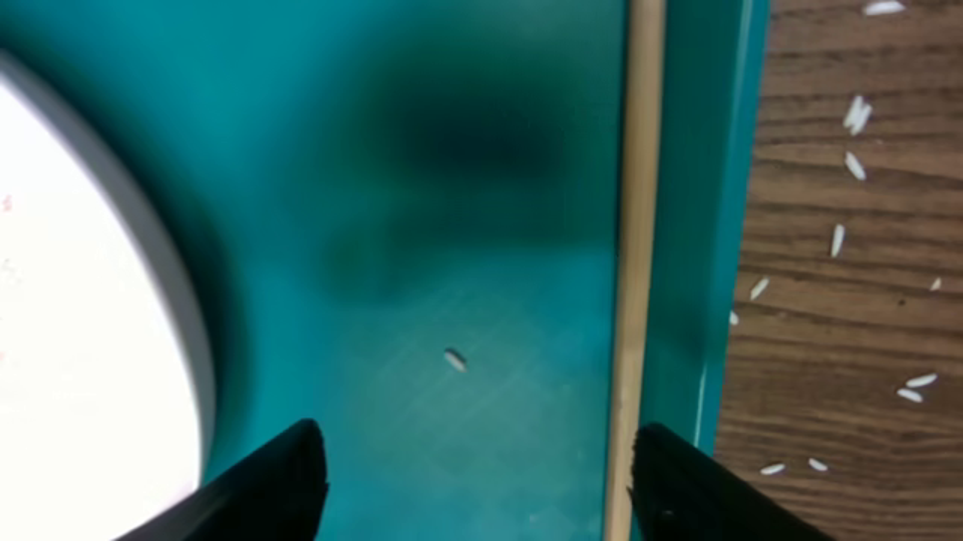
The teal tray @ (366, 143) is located seven centimetres from the end effector's fingertips.
